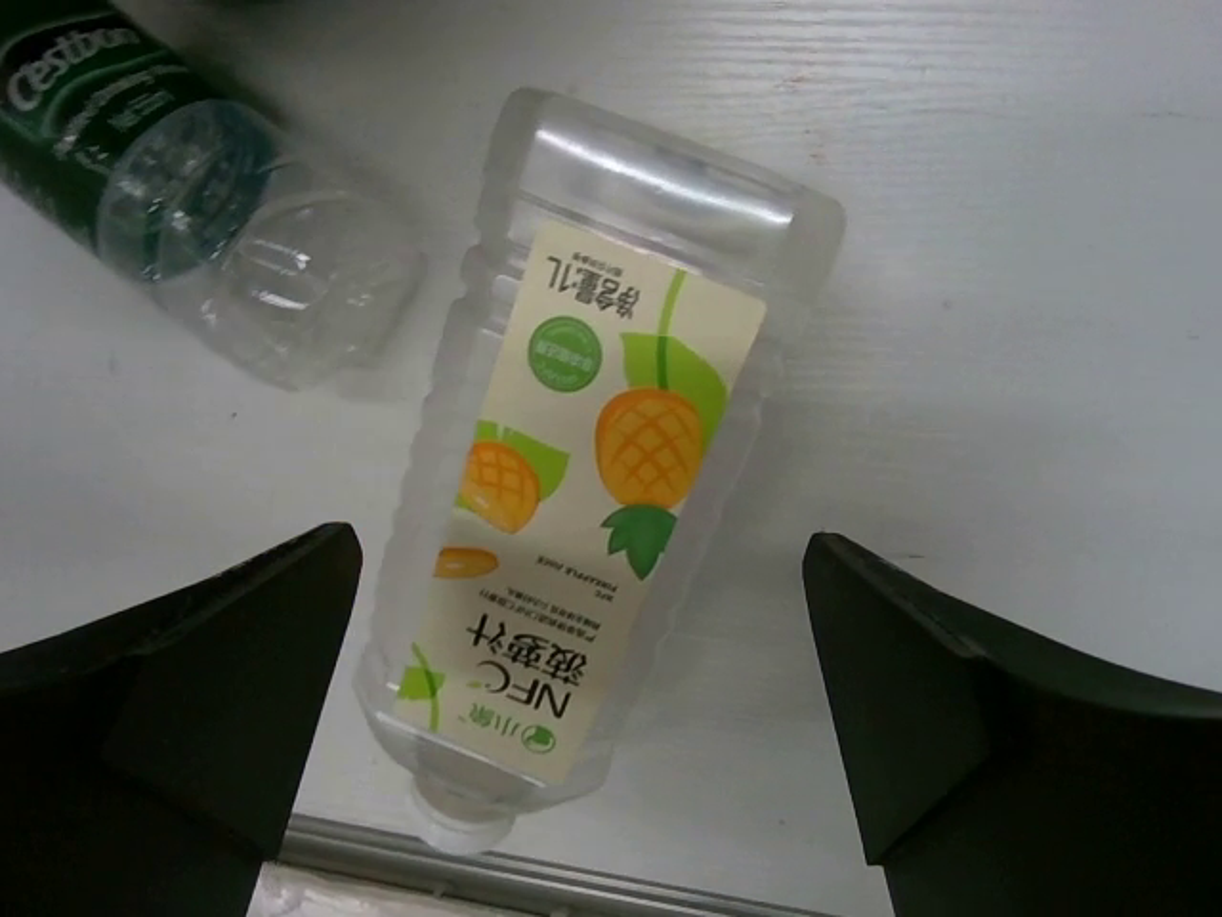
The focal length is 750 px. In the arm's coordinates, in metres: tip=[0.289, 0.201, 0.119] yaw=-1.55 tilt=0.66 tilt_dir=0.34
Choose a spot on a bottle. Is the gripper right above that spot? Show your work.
Bottle: at (646, 268)
Going straight down, the gripper lands at: (609, 515)
Gap right in the picture: about 0.008 m
Gap up in the picture: about 0.055 m
Picture right, in the arm's axes = (cos(yaw), sin(yaw)) = (cos(-1.55), sin(-1.55)) = (0.021, -1.000)
Picture up, in the arm's axes = (-sin(yaw), cos(yaw)) = (1.000, 0.021)
Move = gap right * picture right + gap up * picture up = 0.008 * (0.021, -1.000) + 0.055 * (1.000, 0.021) = (0.055, -0.007) m
New position = tip + move = (0.289, 0.201) + (0.055, -0.007) = (0.344, 0.194) m
Length of the move = sqrt(0.055^2 + (-0.007)^2) = 0.055 m
Lined up (within 0.02 m)? 0.055 >= 0.02, so no
